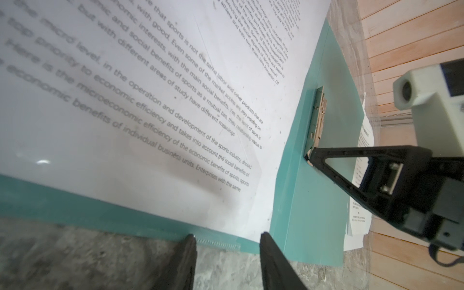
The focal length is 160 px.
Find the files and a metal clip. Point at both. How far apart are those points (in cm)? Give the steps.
Files: pixel (126, 100), depth ≈ 7.4 cm
Metal clip: pixel (318, 120), depth ≈ 20.1 cm
Difference in the image plane ≈ 16.0 cm
Depth difference = 20.1 − 7.4 = 12.7 cm
Distance = √(difference in the image plane² + depth difference²) = √(16.0² + 12.7²) = 20.4 cm
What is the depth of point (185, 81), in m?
0.09
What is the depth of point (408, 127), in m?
0.68
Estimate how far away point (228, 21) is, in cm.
11.4
